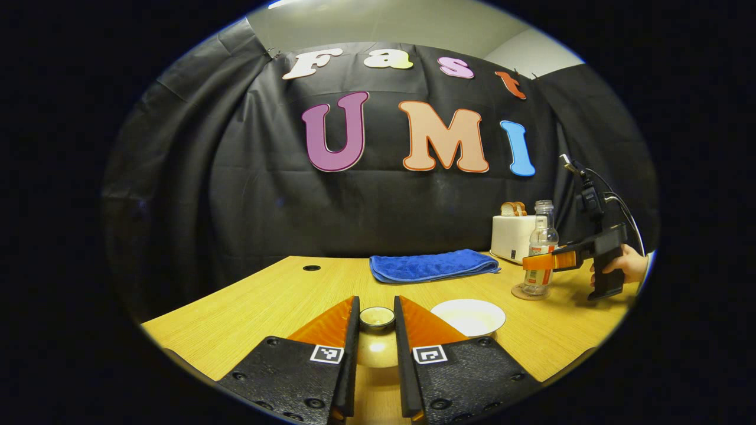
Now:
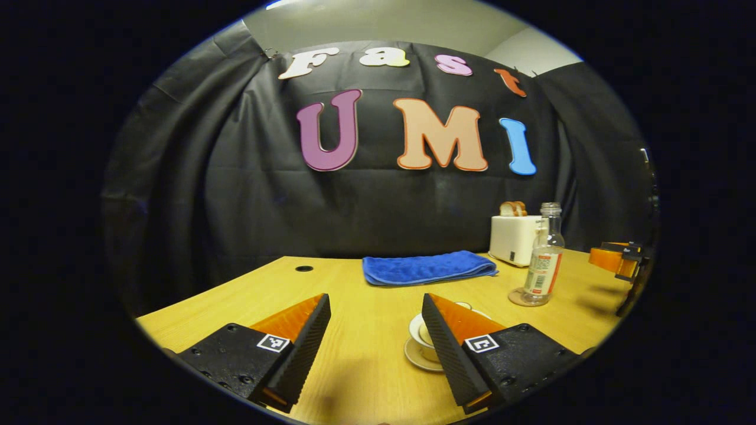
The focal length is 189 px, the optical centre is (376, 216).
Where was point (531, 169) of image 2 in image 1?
[531, 170]
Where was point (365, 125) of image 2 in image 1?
[371, 127]
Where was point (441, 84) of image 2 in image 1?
[444, 87]
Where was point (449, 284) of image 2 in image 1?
[454, 281]
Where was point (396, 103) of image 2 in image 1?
[401, 105]
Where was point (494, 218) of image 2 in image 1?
[495, 218]
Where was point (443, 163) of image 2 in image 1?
[446, 164]
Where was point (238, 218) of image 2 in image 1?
[244, 218]
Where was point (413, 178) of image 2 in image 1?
[418, 179]
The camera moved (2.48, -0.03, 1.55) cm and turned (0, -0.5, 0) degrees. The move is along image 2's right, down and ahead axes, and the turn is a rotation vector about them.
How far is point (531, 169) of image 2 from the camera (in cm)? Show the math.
In image 1: (531, 170)
Lens distortion: too large to triangulate
Depth ≈ 58.2 cm
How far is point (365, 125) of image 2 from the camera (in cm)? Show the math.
In image 1: (371, 127)
Lens distortion: too large to triangulate
Depth ≈ 61.3 cm
